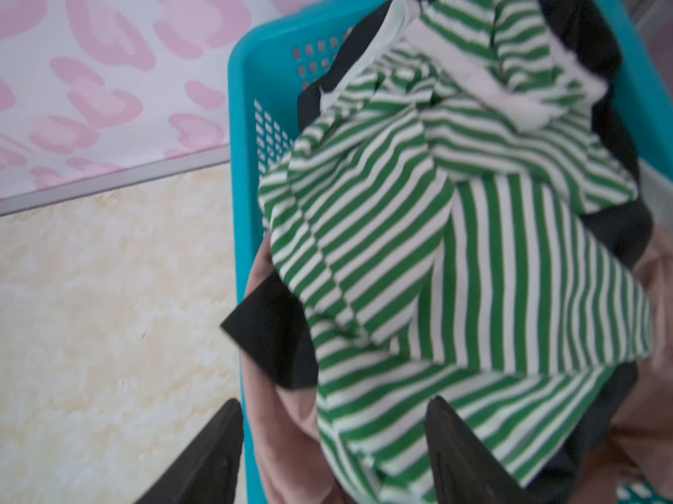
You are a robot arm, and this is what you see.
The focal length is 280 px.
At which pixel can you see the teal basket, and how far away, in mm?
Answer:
(243,130), 201 millimeters
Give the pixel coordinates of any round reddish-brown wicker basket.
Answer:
Not in frame
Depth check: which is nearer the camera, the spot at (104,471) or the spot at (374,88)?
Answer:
spot at (374,88)
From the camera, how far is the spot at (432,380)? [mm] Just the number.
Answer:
121
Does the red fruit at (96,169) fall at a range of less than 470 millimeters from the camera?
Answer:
Not in frame
